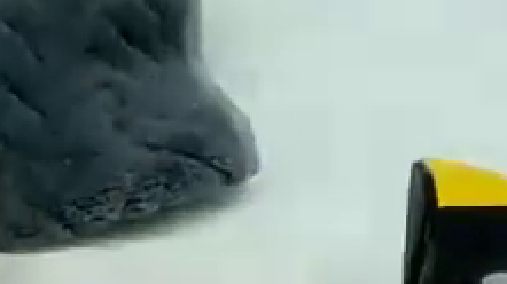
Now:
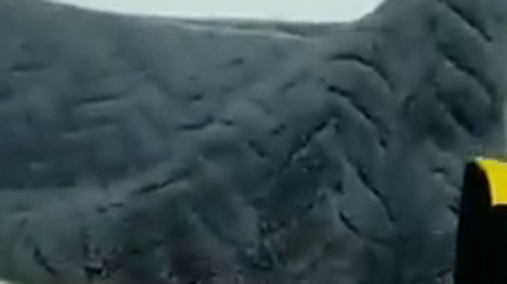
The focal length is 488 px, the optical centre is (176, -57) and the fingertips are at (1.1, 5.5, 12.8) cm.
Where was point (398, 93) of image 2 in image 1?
[49, 8]
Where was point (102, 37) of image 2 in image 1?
out of view
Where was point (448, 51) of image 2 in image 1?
out of view
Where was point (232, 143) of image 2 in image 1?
out of view
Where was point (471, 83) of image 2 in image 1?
[135, 0]
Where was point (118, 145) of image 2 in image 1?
out of view
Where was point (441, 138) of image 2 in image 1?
[112, 57]
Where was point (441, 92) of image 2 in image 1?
[103, 9]
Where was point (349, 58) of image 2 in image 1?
out of view
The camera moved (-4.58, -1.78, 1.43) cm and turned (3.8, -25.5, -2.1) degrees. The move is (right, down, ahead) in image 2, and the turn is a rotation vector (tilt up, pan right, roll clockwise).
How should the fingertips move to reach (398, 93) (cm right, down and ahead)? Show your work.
Same point in image 1: (49, 8)
Lens distortion: too large to triangulate
Depth by eye ≈ 14.6 cm
Right of the camera ≈ 7.4 cm
Down from the camera ≈ 5.1 cm
Offset = (right, down, depth) - fingertips = (7.4, 5.1, 14.6) - (1.1, 5.5, 12.8) = (6.3, -0.4, 1.8) cm
Between the fingers? no
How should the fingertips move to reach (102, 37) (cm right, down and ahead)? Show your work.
Same point in image 1: out of view, so can't triangulate
Depth by eye ≈ 25.7 cm
Right of the camera ≈ -4.0 cm
Down from the camera ≈ 5.1 cm
Offset = (right, down, depth) - fingertips = (-4.0, 5.1, 25.7) - (1.1, 5.5, 12.8) = (-5.1, -0.4, 12.9) cm
Between the fingers? no
